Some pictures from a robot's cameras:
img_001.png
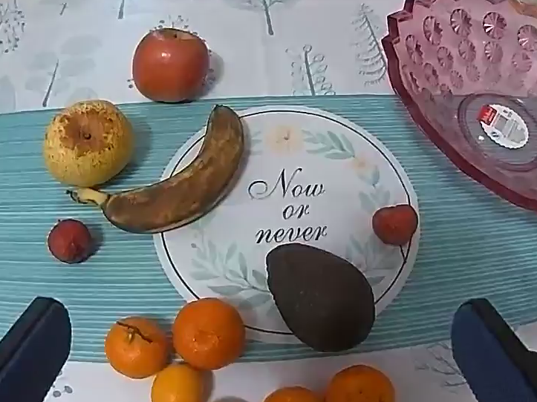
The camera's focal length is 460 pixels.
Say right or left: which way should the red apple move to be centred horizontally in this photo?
Right.
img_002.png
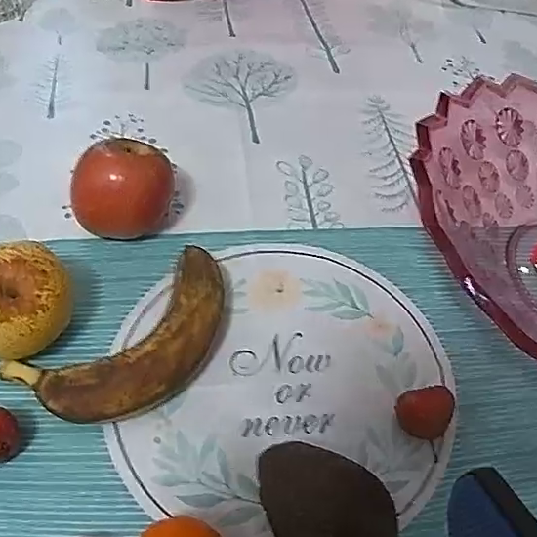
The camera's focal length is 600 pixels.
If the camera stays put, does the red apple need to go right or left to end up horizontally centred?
Right.
